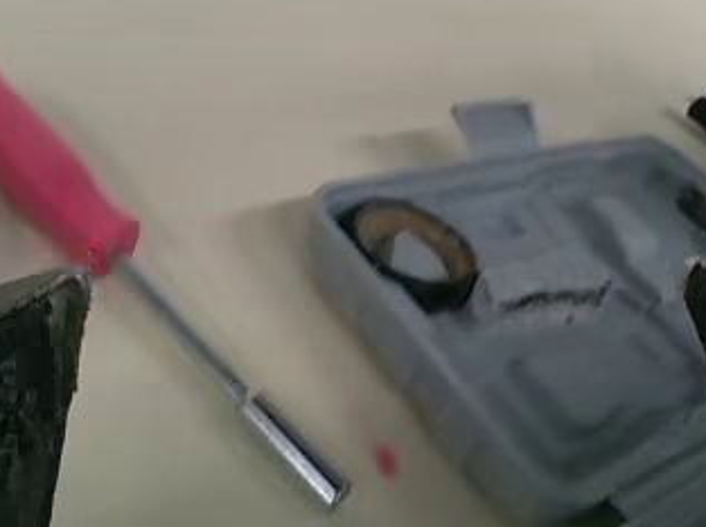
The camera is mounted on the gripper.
please estimate depth for the point at (704, 115) Answer: around 44.2 cm
Depth reading at the point at (459, 197)? Answer: around 29.3 cm
Straight-line distance, the point at (154, 253) to the point at (704, 115)? Answer: around 31.6 cm
Is the point at (91, 242) more than 9 cm from where the picture was taken? Return a boolean. Answer: true
Out of the point at (610, 176) and the point at (689, 84), which one is the farther away? Answer: the point at (689, 84)
what is distance between the point at (610, 176) and the point at (459, 197) Answer: around 8.9 cm
What's the distance from my viewpoint to the point at (222, 219)? Answer: around 25.3 cm
Say the depth of the point at (154, 253). Answer: around 23.3 cm
